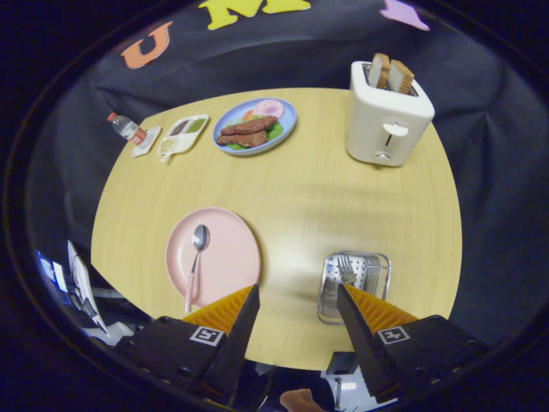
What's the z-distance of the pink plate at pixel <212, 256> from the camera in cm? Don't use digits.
thirty-two centimetres
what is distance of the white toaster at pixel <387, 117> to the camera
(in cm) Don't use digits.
nineteen centimetres
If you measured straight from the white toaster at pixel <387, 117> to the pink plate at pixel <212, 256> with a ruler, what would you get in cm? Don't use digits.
thirty-eight centimetres
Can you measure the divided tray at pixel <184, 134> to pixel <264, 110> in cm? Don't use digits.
twenty-four centimetres
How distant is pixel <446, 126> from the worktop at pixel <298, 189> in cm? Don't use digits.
seventy-seven centimetres
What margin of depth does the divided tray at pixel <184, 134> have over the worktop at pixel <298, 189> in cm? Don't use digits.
twelve centimetres
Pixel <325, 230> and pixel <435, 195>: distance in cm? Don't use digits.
twenty-four centimetres
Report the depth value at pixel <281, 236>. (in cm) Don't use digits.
thirty-one centimetres
